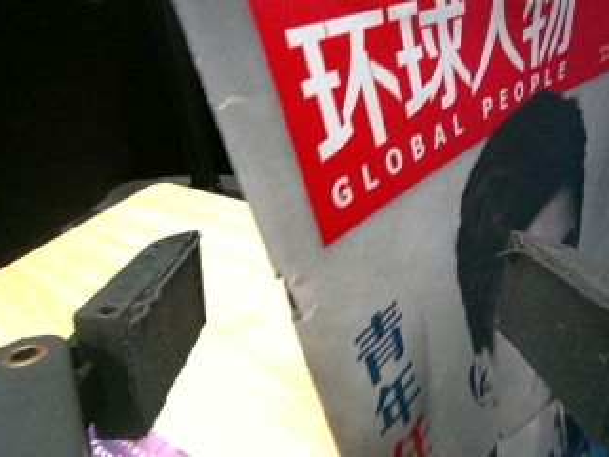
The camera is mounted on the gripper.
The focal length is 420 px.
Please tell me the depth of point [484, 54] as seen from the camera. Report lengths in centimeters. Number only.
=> 11.7
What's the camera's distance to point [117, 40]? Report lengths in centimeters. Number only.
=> 141.6
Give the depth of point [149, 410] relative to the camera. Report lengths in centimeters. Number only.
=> 7.4
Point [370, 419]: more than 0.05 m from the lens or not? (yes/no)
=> yes
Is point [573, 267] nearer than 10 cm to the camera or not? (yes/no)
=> yes
